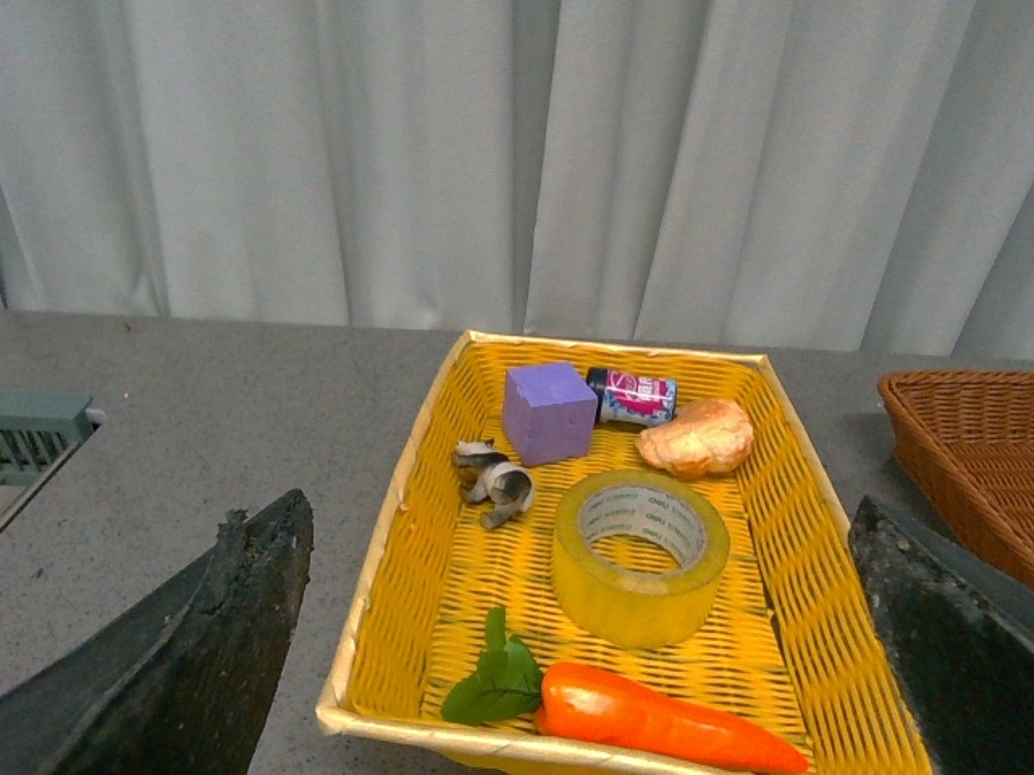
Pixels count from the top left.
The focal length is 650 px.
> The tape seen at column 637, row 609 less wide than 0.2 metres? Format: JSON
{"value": true}
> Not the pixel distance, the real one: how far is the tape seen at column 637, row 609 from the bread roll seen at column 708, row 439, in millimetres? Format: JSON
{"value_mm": 171}
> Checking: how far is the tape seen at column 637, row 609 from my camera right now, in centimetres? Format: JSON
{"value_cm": 37.1}
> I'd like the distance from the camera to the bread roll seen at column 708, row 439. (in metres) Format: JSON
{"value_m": 0.494}
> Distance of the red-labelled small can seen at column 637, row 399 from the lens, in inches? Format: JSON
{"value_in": 21.7}
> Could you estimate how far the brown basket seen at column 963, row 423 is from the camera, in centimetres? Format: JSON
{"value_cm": 57.9}
